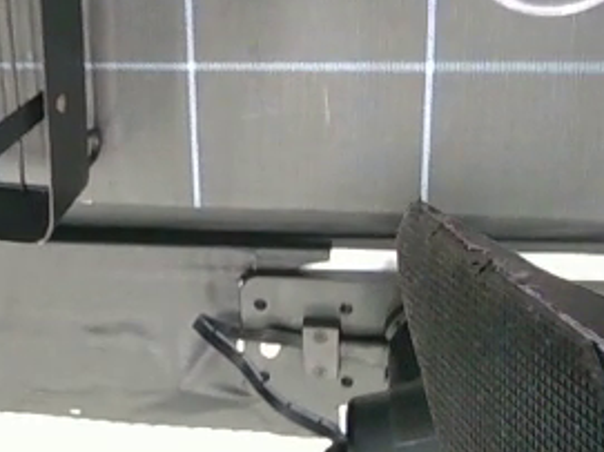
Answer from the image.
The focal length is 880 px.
Compute the depth of the surface at (x=43, y=448) in camera coordinates. Use a full sentence.
Answer: From the lens, the surface at (x=43, y=448) is about 49.0 cm away.
I need to know: is the surface at (x=228, y=226) nearer the camera than the surface at (x=451, y=323) is?
Answer: nope
Estimate the camera's range to the surface at (x=473, y=404). Use a full sentence.
Answer: Seen from the camera, the surface at (x=473, y=404) lies at a depth of 12.2 cm.
Please tell me the depth of the surface at (x=246, y=263) as seen from the camera. Use a full sentence.
Answer: The camera is separated from the surface at (x=246, y=263) by 43.1 cm.
depth from camera for the surface at (x=130, y=47)
Use a full sentence.
Answer: In camera coordinates, the surface at (x=130, y=47) has a depth of 38.9 cm.
How far would I have to move to get from the surface at (x=473, y=404) to the surface at (x=451, y=323) in a straight line? Use a full sentence.
Answer: The surface at (x=473, y=404) and the surface at (x=451, y=323) are 1.2 cm apart.
In this picture, how far from the camera is the surface at (x=299, y=163)? Use a full sentence.
Answer: The distance between the lens and the surface at (x=299, y=163) is 40.8 cm.
Report the point-to-point distance between the surface at (x=246, y=263) and the surface at (x=299, y=163). Use a full sentence.
Answer: The real-world distance between the surface at (x=246, y=263) and the surface at (x=299, y=163) is approximately 5.8 cm.
